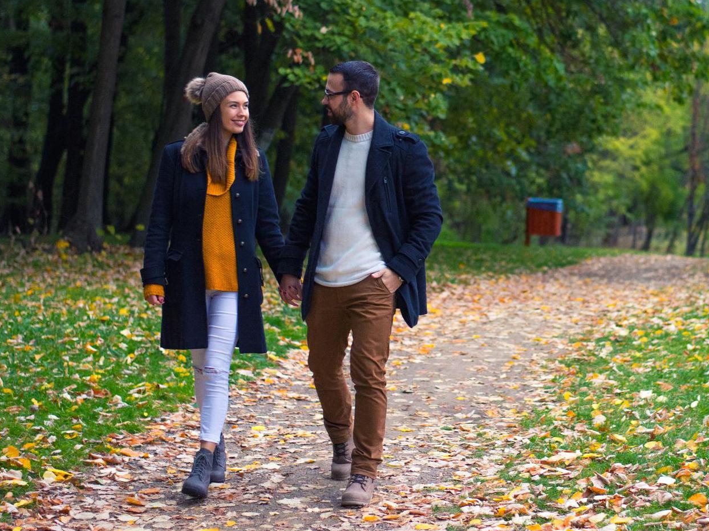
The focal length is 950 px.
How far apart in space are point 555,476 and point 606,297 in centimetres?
981

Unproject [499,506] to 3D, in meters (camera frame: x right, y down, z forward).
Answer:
(0.73, 1.21, 4.76)

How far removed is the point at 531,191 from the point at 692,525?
25037 mm

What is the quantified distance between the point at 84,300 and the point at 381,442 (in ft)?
21.4

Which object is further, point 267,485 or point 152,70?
point 152,70

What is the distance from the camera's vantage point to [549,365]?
29.3ft

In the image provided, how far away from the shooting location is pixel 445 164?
2376 cm

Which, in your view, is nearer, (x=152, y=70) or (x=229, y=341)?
(x=229, y=341)

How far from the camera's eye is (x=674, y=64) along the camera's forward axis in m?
18.3

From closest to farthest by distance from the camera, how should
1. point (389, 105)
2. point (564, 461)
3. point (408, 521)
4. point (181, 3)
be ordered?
point (408, 521) → point (564, 461) → point (389, 105) → point (181, 3)

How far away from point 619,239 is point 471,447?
176 ft

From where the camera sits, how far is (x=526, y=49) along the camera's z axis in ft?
60.1

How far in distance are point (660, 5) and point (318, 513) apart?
16052 mm

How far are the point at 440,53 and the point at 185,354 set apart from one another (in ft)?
24.5

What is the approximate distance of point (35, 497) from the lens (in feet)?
15.8

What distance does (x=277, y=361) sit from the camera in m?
8.74

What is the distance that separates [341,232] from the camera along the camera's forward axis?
477cm

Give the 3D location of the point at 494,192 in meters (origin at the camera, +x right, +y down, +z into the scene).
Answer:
(4.14, -2.17, 28.21)

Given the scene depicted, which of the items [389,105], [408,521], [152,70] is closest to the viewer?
[408,521]

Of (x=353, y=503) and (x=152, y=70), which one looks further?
(x=152, y=70)

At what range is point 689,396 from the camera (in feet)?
22.2

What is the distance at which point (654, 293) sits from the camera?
14.8m

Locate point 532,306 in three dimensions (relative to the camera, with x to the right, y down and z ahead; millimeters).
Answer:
(2543, 583, 13585)
